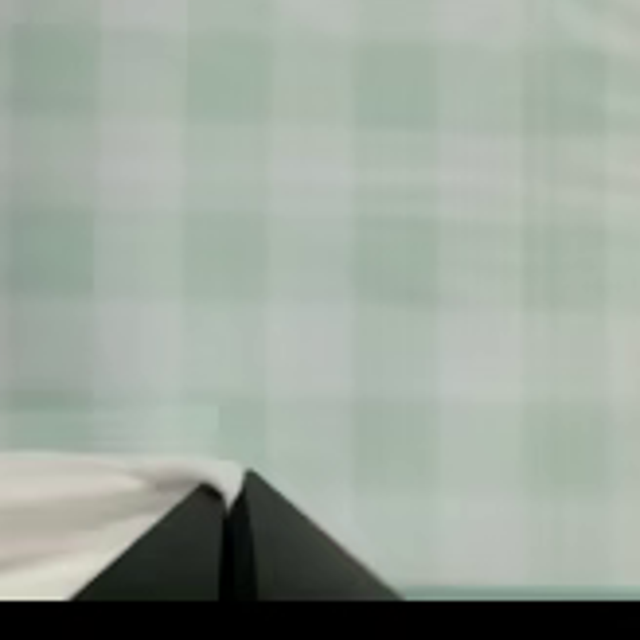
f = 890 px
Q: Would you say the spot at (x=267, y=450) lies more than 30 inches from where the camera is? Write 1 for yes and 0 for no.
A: 0
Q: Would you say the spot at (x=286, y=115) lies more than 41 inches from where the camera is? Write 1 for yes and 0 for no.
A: 0
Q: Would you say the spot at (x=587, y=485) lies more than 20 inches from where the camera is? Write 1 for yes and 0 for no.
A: 0
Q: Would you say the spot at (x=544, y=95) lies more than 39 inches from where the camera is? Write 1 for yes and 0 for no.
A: 0
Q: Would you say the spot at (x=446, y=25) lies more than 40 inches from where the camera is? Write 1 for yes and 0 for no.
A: 0
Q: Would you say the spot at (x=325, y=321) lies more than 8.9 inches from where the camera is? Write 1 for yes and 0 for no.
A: 1
